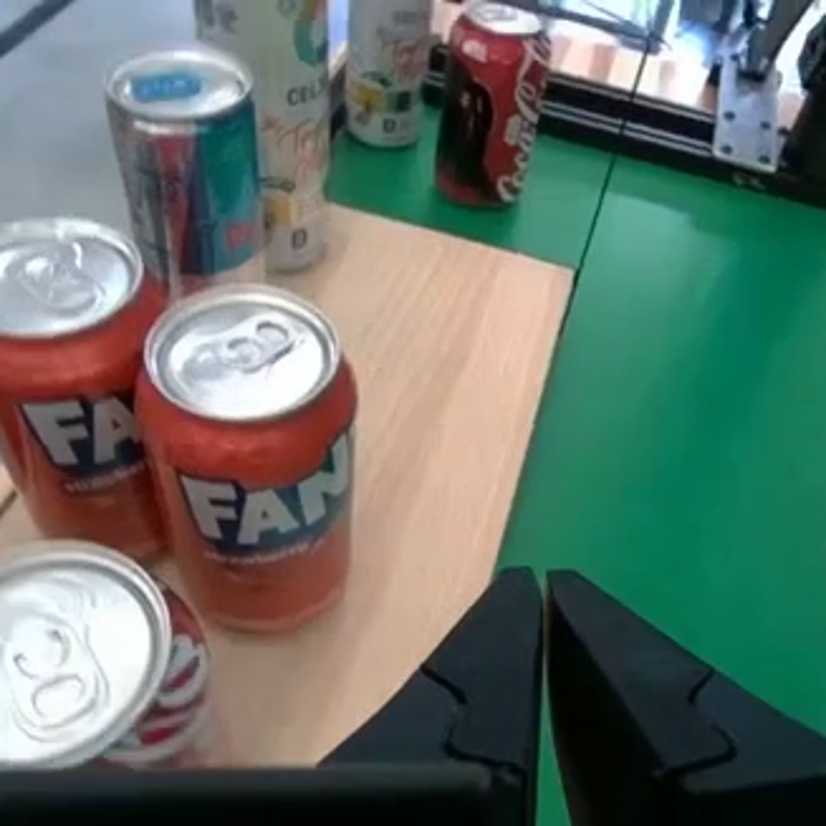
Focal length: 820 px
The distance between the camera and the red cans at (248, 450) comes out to 0.224 m.
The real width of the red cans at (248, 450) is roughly 0.058 m.
